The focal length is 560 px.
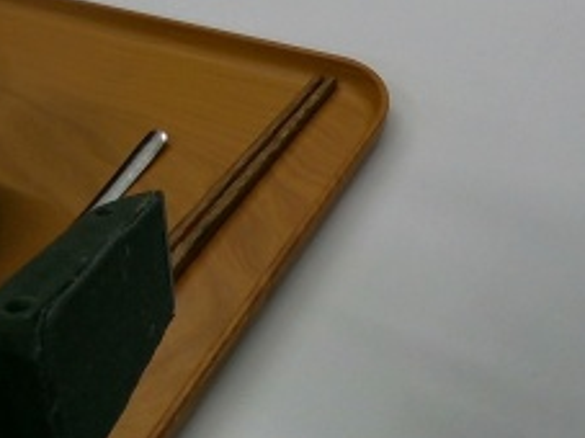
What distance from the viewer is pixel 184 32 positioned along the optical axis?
0.915 feet

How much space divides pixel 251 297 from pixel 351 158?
0.062 metres

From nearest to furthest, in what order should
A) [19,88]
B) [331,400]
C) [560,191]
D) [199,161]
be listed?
[331,400]
[560,191]
[199,161]
[19,88]

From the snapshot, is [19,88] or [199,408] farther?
[19,88]

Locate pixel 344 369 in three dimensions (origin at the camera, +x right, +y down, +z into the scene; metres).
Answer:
(0.015, 0.043, 0.162)

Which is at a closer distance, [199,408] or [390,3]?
[199,408]

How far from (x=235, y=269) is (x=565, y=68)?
0.164 metres

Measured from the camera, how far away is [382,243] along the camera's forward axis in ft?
0.615

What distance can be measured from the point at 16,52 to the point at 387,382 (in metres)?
0.264

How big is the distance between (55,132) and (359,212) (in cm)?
14.3

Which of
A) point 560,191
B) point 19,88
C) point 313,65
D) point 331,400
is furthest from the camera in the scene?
point 19,88

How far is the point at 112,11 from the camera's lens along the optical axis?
0.985 feet

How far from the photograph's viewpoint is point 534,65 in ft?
0.762

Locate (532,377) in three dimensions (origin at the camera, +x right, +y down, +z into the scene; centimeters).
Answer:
(6.6, 4.3, 15.0)

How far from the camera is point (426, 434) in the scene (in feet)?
0.480

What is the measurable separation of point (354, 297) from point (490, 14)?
0.563ft

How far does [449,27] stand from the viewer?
10.32 inches

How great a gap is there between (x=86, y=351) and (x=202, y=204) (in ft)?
0.440

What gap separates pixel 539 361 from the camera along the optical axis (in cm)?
15.2

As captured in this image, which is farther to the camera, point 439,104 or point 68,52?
point 68,52

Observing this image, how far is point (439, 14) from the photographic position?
0.886 ft

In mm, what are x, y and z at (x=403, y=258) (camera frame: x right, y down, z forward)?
(37, 13, 182)

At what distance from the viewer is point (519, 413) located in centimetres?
14.5
